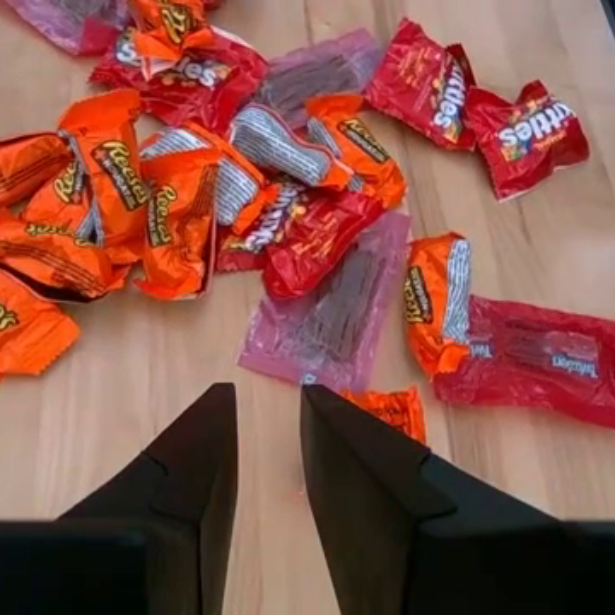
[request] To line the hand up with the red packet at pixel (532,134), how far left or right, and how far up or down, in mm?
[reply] right: 166 mm, then up: 45 mm
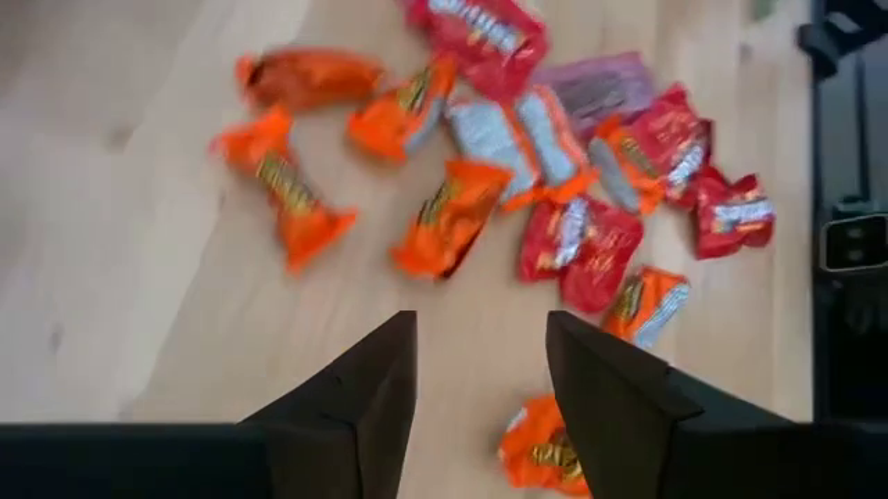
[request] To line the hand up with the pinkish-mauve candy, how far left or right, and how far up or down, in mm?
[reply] right: 97 mm, then up: 60 mm
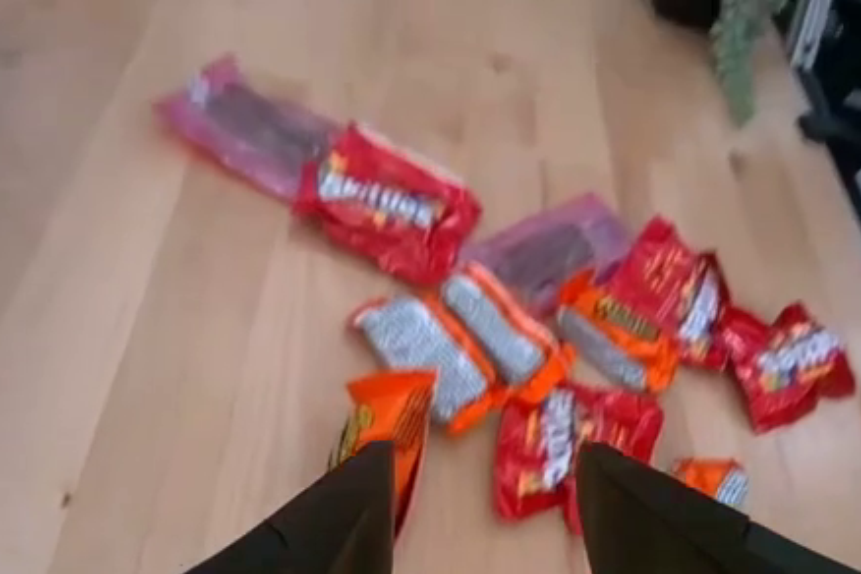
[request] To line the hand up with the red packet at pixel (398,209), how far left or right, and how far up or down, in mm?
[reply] left: 32 mm, then up: 18 mm
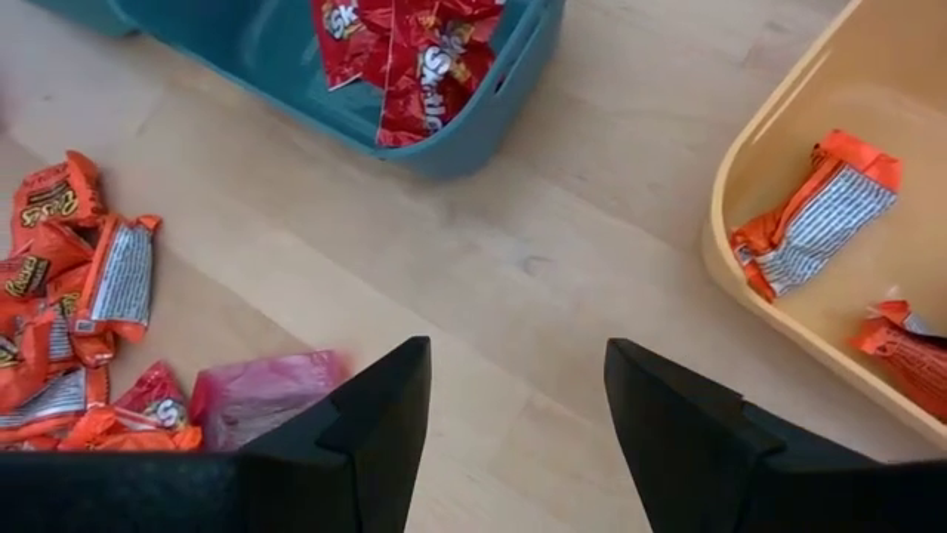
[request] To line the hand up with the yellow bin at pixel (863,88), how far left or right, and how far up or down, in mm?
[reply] right: 164 mm, then up: 57 mm
